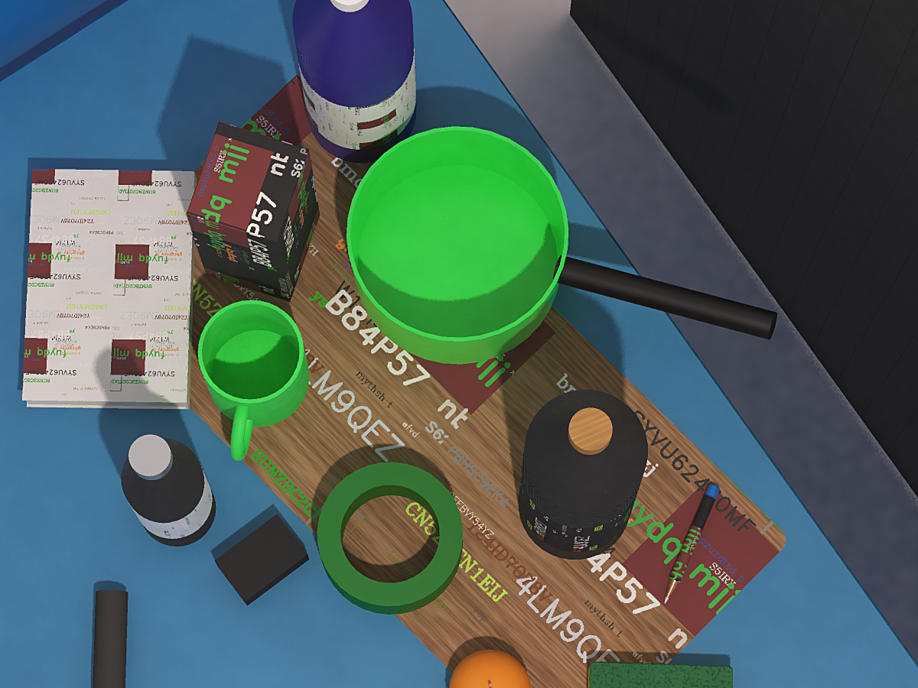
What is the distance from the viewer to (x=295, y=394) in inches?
97.00

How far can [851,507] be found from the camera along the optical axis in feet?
11.11

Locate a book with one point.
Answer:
[109,290]

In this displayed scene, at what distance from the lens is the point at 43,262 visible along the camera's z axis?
8.226 ft

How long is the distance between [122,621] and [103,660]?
0.109 feet

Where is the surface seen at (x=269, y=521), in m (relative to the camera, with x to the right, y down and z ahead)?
(-0.146, 0.137, 2.465)

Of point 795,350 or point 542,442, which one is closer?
point 542,442

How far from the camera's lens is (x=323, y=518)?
8.014 ft

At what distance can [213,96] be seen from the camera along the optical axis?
8.418 feet

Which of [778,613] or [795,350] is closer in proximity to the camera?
[778,613]

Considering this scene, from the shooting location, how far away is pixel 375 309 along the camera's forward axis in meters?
2.44

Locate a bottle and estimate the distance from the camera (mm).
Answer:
(581,473), 2225 mm

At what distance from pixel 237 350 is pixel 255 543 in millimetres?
160

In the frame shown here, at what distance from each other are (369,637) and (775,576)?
1.047 feet

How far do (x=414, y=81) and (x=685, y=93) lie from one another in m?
0.83

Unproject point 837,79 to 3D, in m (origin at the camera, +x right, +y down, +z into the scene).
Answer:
(0.324, -0.227, 2.733)

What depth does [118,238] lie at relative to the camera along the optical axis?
251.2 cm

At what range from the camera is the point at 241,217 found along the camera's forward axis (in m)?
2.34

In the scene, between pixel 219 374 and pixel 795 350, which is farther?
pixel 795 350
